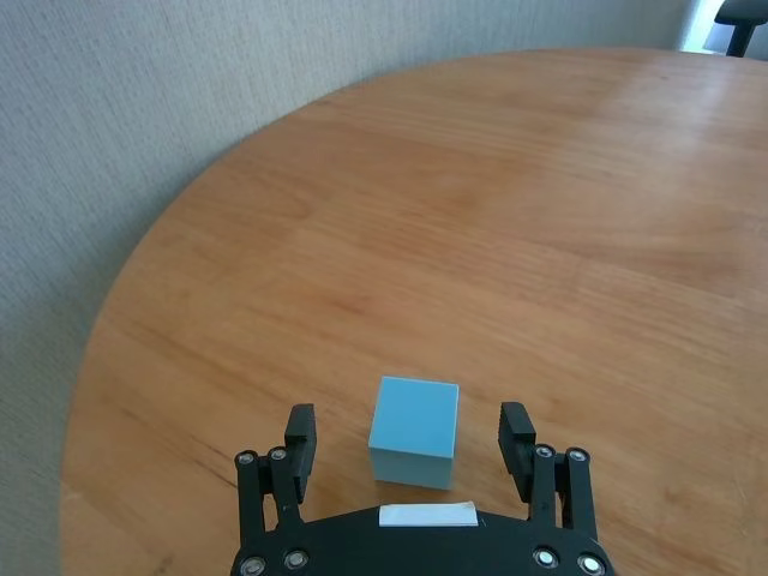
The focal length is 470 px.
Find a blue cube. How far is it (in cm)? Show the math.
Position in the image: (412, 443)
Opposite edges: (407, 482), (418, 381)
Span in pixels = sqrt((418 - 407)^2 + (482 - 381)^2) = 102 px
Physical span: about 3.9 cm
Distance = focal length * physical span / span in pixels = 470 * 3.9 / 102 = 18.0 cm
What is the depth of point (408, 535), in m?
0.107
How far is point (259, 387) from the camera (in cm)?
22.3
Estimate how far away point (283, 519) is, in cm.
12.0
